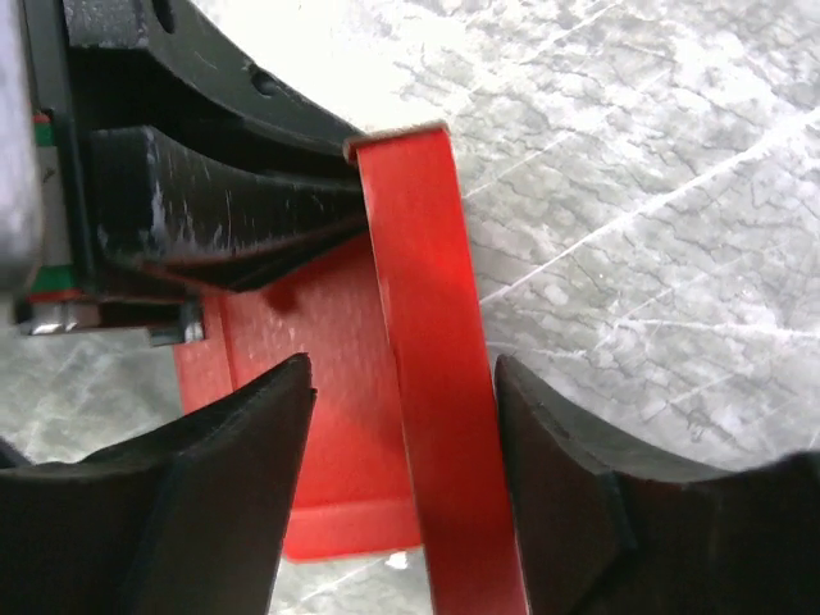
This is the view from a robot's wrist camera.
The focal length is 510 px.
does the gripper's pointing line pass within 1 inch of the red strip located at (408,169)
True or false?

False

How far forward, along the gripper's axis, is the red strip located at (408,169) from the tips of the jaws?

Still 0.021 meters.

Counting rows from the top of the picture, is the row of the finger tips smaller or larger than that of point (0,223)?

The row number is larger for the finger tips.

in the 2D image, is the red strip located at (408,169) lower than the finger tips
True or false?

False.

